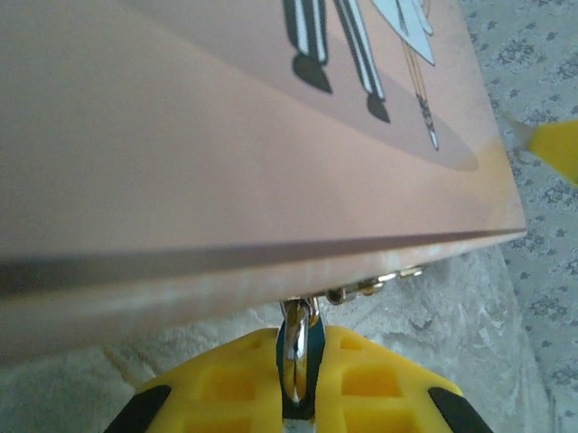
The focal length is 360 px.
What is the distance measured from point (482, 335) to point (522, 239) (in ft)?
0.893

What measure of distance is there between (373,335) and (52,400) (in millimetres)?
156

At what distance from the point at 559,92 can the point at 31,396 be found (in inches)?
26.18

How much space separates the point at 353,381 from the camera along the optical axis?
6.8cm

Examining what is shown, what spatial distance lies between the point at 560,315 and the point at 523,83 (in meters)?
0.358

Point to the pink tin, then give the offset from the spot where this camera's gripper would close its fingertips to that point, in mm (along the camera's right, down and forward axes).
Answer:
[226, 135], offset (-10, -46, -45)

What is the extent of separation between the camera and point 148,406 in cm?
5.8

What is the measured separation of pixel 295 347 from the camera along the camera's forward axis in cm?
6.8

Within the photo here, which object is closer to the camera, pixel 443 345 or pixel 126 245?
pixel 126 245

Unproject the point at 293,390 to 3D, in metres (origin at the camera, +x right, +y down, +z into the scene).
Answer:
(0.001, 0.034, 0.069)

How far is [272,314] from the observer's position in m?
0.143

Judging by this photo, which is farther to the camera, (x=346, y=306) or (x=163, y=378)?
(x=346, y=306)

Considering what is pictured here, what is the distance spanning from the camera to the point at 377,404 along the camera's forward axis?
5.8 cm

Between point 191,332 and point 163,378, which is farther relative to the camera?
point 191,332

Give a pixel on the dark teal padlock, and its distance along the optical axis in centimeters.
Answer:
(317,346), 7.5 centimeters

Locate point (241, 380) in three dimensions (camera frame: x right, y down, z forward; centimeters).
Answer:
(-0.9, 3.2, 6.8)

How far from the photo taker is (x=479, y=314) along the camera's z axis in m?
0.364

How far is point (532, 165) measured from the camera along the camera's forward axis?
21.08 inches

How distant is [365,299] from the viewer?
0.654 ft
